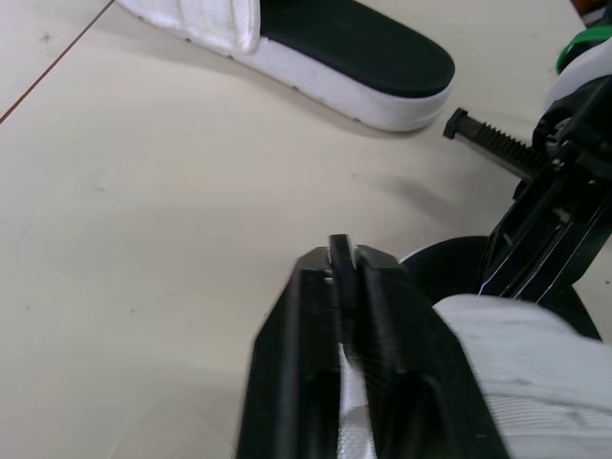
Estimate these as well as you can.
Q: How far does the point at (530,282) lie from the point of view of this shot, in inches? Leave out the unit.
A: 5.5
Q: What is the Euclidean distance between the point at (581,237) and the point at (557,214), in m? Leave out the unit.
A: 0.011
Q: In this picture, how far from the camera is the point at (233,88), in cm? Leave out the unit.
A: 22.7
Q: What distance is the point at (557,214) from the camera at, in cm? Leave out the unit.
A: 14.0
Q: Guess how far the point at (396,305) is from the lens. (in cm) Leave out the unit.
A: 6.8
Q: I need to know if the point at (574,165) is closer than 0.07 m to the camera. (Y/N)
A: N
